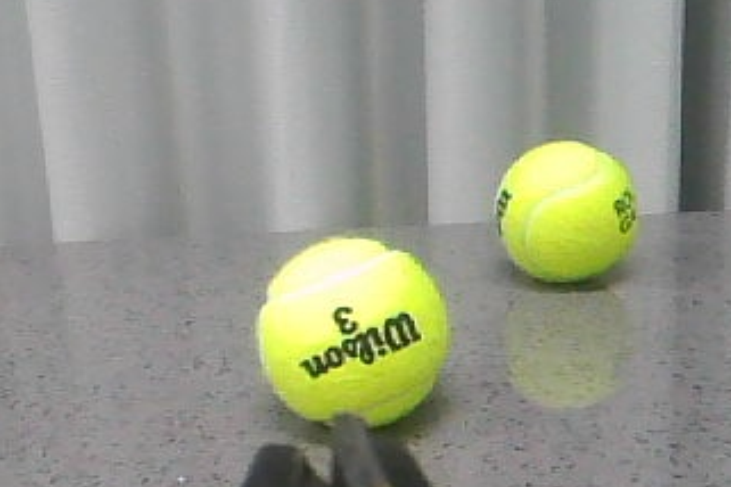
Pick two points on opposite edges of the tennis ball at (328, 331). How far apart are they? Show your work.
True size ≈ 6.7 cm
Opposite edges: (258, 331), (449, 331)
Size in pixels = 449 - 258 = 191 px
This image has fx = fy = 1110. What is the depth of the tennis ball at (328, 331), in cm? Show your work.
Distance = focal length · true size / size in pixels = 1110 · 6.7 / 191 = 38.9 cm
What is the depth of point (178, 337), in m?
0.51
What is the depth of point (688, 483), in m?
0.35
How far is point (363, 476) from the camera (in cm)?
10.5
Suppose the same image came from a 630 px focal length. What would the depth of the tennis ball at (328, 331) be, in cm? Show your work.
Distance = focal length · true size / size in pixels = 630 · 6.7 / 191 = 22.1 cm
